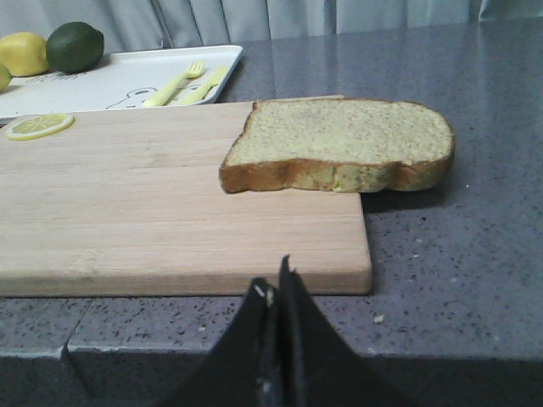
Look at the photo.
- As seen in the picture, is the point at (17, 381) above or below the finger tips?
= below
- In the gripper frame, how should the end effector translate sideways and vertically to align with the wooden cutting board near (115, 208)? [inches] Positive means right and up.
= -3.9, -1.1
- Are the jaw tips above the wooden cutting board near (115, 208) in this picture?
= no
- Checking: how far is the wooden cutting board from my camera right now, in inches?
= 10.1
